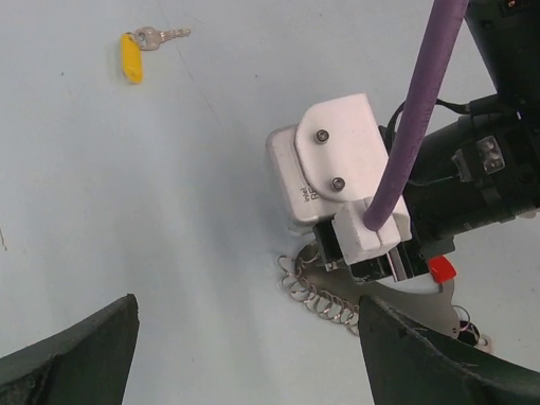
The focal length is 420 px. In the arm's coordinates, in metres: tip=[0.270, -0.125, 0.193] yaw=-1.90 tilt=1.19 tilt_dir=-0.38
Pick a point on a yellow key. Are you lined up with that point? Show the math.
Yellow key: at (131, 55)
Going straight down, the gripper lands at: (220, 351)
Offset right in the picture ~ -0.087 m
Offset up in the picture ~ 0.257 m
Picture right, in the arm's axes = (cos(yaw), sin(yaw)) = (cos(-1.90), sin(-1.90)) = (-0.323, -0.946)
Picture up, in the arm's axes = (-sin(yaw), cos(yaw)) = (0.946, -0.323)
Move = offset right * picture right + offset up * picture up = -0.087 * (-0.323, -0.946) + 0.257 * (0.946, -0.323) = (0.271, -0.001) m
Target = tip + move = (0.270, -0.125) + (0.271, -0.001) = (0.541, -0.126) m
Length of the move = sqrt(0.271**2 + (-0.001)**2) = 0.271 m
Lined up (within 0.02 m)? 0.271 >= 0.02, so no
